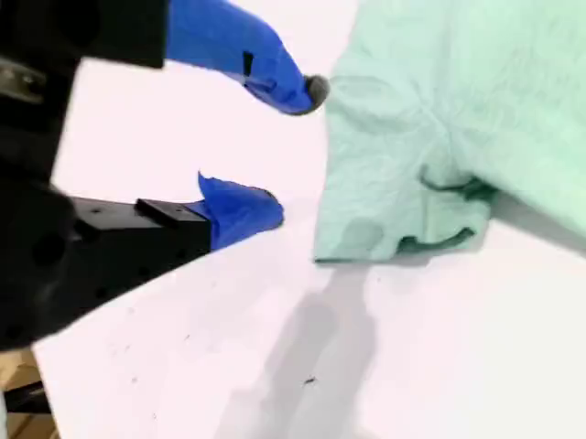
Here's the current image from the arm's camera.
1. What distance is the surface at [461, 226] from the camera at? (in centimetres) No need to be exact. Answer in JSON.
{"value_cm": 16}
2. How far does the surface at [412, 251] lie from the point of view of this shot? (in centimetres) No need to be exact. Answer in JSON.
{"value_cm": 17}
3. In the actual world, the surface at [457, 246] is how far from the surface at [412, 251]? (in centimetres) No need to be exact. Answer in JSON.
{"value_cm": 2}
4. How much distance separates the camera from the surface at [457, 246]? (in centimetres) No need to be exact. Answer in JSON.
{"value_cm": 16}
